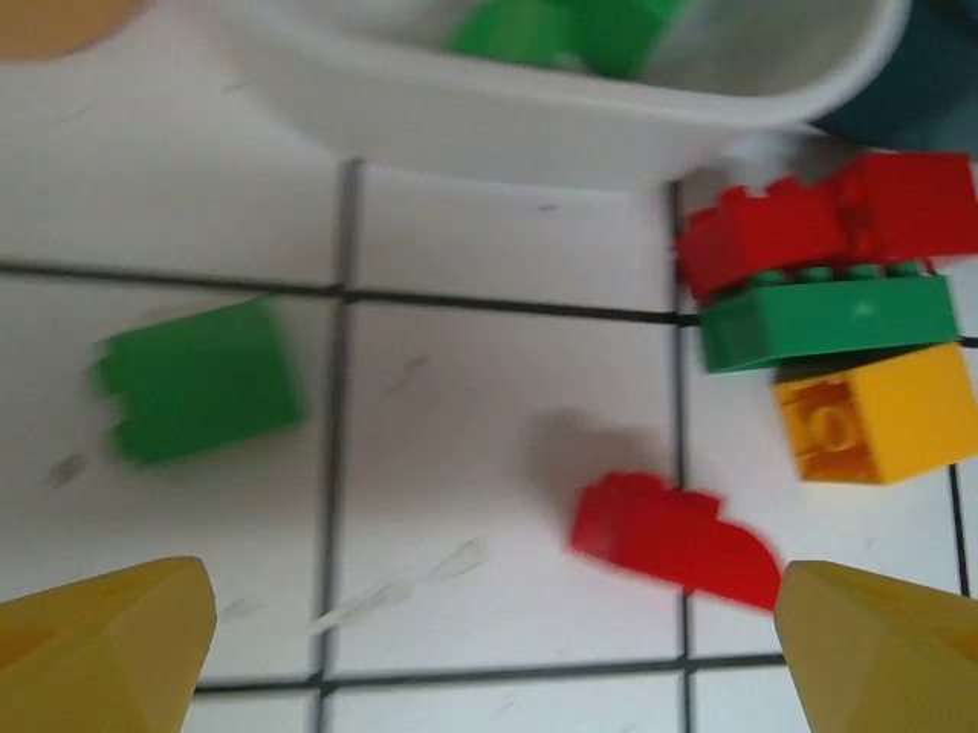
- Name the object, the white tray at <581, 130> or the lone red brick at <673, 539>, that is farther from the gripper's fingertips.
- the white tray
- Relative to the loose green brick at <199, 379>, tell me if the lone red brick at <673, 539> is right or left in the image.
- right
- To head to the lone red brick at <673, 539>, should the loose green brick at <199, 379> move down or up in the image?
- down
- Would the fingertips move past the loose green brick at <199, 379> with the gripper advancing 40 millimeters?
- no
